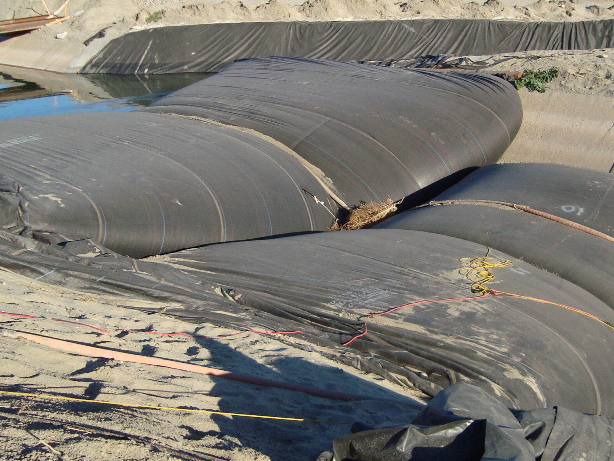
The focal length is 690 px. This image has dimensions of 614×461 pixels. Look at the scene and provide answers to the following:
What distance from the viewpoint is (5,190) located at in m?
4.43

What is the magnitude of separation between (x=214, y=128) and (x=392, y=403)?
4.04m

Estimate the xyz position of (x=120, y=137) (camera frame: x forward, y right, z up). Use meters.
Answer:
(5.91, -1.58, 0.79)

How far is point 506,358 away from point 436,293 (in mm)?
669

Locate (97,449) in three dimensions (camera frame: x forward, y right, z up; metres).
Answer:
(2.41, -0.70, -0.74)

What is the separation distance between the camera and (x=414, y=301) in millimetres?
3965

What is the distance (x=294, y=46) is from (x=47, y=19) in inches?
354

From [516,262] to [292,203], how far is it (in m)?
2.10

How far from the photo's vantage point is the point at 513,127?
841 centimetres

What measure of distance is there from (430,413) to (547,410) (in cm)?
50

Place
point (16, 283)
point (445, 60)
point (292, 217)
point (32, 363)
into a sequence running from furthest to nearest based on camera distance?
point (445, 60) > point (292, 217) > point (16, 283) > point (32, 363)

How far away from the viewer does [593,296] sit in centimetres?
448

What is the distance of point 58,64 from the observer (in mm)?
18389

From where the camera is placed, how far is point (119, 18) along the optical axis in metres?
20.1

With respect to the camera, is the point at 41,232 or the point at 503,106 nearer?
the point at 41,232

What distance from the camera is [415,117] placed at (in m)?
7.06

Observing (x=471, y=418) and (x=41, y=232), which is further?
(x=41, y=232)

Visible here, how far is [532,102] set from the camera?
9.31 m

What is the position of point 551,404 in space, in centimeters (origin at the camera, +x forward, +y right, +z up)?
(347, 124, -88)

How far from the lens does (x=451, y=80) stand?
8.03 m

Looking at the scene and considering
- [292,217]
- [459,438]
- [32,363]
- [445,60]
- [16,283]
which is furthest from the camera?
[445,60]

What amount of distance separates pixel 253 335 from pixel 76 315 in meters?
0.92
